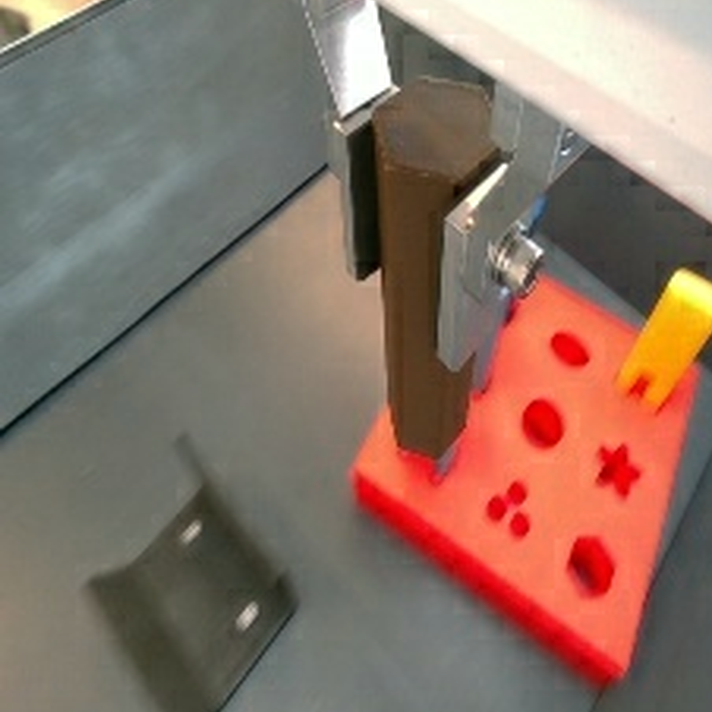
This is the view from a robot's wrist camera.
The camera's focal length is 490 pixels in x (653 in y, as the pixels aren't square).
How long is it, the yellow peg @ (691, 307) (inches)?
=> 3.8
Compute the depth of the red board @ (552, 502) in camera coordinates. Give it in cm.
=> 39.4
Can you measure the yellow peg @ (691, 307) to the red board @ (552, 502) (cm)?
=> 15.0
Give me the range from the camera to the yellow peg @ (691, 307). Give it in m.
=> 0.359
